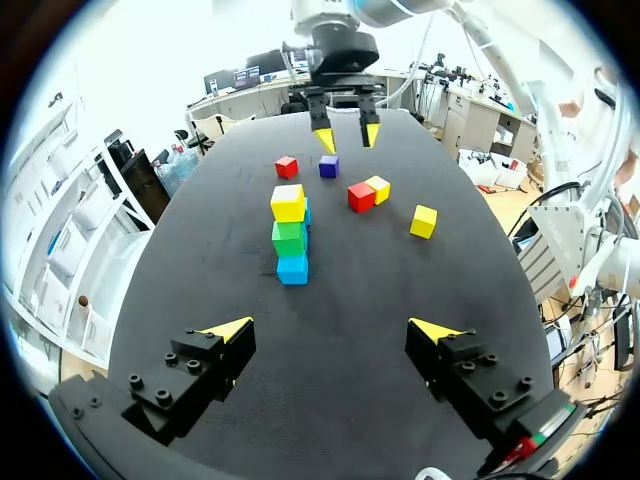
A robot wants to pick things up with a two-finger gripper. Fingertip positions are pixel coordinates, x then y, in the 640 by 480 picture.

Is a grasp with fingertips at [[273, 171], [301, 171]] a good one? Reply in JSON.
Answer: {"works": true}

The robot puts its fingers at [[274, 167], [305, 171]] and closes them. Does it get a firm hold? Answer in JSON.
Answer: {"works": true}

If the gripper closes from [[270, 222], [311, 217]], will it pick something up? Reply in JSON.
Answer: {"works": true}

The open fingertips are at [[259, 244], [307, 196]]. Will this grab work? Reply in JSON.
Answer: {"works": true}

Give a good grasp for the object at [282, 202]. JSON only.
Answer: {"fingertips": [[258, 224], [321, 230]]}

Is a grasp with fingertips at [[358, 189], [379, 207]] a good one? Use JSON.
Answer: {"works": true}

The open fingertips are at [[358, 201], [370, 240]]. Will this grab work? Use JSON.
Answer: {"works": false, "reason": "finger_hits_object"}

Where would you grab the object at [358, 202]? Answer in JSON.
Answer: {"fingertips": [[344, 192], [372, 214]]}

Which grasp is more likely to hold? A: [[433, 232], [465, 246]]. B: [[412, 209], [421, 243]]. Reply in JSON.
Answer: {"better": "B", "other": "finger_hits_object"}

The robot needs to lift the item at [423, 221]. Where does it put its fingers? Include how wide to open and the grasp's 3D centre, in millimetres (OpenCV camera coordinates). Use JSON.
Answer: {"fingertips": [[405, 220], [438, 231]], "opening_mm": 52, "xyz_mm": [133, -27, 285]}

